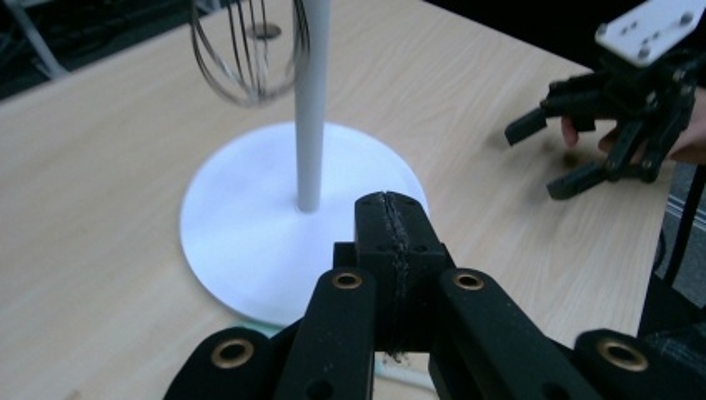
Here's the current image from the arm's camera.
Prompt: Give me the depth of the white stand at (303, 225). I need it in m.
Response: ~0.301m

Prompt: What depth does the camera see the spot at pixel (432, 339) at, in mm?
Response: ~83mm

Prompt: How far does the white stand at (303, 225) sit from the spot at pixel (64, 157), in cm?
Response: ~24.0cm

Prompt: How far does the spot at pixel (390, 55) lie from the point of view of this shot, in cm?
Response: ~48.2cm

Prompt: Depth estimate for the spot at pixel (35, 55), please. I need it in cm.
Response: ~147.0cm

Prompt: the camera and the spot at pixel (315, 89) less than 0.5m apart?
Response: Yes

